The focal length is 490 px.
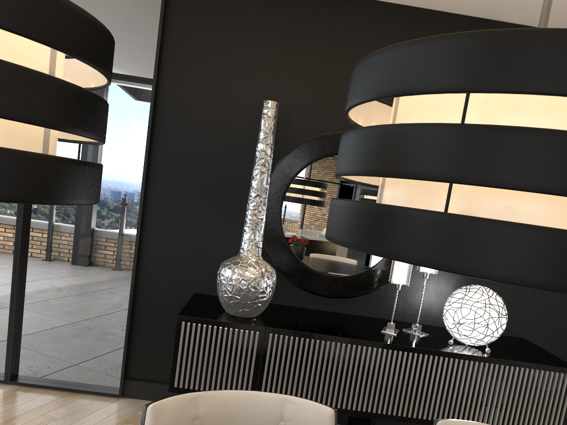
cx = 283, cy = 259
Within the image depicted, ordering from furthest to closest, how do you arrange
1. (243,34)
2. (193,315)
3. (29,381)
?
(29,381), (243,34), (193,315)

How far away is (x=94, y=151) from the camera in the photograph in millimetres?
3056

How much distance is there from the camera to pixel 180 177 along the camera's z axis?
310 cm

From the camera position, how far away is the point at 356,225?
2.11 feet

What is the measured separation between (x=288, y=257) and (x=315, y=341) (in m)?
0.70

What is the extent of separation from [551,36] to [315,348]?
7.46 feet

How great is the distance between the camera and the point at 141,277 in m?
3.18

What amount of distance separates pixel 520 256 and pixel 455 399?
2445 millimetres

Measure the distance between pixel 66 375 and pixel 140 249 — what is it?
3.25 ft

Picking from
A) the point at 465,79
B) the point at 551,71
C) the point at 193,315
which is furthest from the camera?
the point at 193,315

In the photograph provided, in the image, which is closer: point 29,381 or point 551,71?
point 551,71

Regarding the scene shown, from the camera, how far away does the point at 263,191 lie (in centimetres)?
272

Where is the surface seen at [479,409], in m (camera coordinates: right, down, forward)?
(1.09, 0.84, 2.73)

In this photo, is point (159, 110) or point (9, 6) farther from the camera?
point (159, 110)

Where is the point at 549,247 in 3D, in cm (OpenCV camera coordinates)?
(27, -1, 50)

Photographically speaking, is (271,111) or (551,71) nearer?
(551,71)

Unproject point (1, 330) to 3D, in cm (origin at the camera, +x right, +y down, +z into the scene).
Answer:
(-184, 46, 319)

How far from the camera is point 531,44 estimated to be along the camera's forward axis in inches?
19.4

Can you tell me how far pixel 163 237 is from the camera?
3.15 metres

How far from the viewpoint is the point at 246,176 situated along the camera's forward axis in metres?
3.11

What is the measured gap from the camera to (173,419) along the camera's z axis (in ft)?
4.91

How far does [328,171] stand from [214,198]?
2.46 ft

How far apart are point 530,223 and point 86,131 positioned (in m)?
0.60
